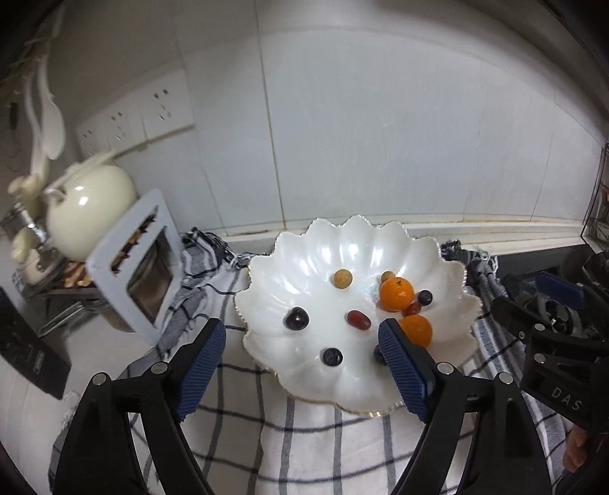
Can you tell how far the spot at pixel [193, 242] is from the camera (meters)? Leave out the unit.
0.349
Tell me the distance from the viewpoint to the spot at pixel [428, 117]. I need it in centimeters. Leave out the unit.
26.1
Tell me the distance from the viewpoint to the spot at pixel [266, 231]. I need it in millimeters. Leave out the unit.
395
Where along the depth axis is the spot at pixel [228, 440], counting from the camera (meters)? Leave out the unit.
0.186
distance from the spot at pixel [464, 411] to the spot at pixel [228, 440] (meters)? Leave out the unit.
0.239
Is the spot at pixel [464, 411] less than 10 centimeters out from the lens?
yes
